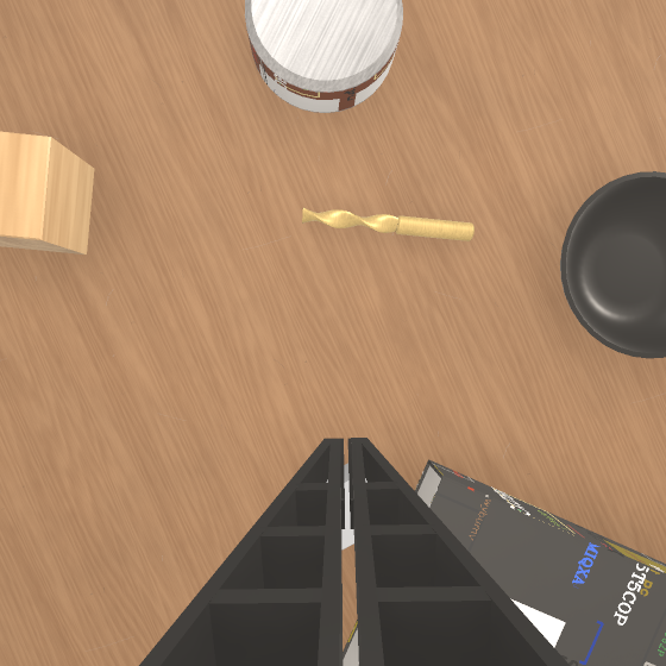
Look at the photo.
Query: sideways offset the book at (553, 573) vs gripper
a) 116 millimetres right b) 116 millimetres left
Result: a
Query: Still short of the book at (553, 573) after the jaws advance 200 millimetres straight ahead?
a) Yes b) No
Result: b
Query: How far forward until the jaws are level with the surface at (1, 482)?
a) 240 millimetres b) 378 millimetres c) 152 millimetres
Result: c
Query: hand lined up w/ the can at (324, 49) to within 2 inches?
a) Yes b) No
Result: b
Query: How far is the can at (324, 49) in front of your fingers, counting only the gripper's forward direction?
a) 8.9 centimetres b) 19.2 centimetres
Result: b
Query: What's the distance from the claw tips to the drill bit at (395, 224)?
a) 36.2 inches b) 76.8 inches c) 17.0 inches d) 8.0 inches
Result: d
